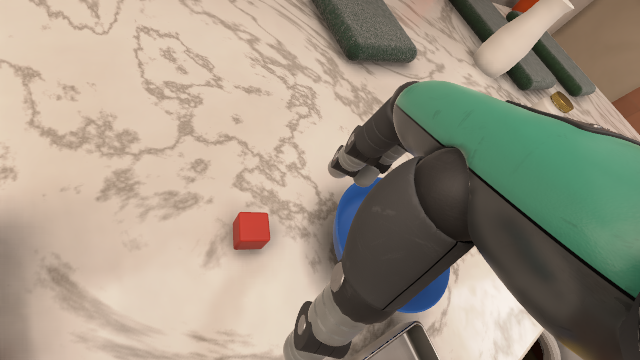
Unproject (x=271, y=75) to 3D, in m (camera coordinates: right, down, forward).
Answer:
(-0.081, -0.175, 0.510)

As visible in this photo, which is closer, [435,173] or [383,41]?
[435,173]

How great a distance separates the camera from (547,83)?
1.063 metres

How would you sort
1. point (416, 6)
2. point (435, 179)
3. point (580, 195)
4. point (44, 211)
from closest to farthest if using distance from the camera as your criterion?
1. point (580, 195)
2. point (435, 179)
3. point (44, 211)
4. point (416, 6)

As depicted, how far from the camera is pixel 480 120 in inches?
3.62

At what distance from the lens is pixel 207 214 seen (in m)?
0.350

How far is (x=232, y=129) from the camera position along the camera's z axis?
422 millimetres

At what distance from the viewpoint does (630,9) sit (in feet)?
6.117

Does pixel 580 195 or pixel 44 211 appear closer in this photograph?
pixel 580 195

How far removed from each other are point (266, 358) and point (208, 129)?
28.2 centimetres

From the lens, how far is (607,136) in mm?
75

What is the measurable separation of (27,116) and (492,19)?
1326mm

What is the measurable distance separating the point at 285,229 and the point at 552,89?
52.11 inches

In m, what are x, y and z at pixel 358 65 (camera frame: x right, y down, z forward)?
(0.082, -0.243, 0.647)

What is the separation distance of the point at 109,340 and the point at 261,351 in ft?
0.442

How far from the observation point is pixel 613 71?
197.7 centimetres

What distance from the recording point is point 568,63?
1314 millimetres

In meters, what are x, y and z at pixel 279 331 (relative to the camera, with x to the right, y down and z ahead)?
(-0.043, 0.161, 0.324)

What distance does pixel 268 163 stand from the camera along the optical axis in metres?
0.422

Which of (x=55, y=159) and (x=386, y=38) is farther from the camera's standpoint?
(x=386, y=38)

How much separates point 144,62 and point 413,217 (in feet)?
1.464

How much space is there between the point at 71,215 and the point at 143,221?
60 mm

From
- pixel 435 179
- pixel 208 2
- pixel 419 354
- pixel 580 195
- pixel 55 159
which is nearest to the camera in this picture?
pixel 580 195
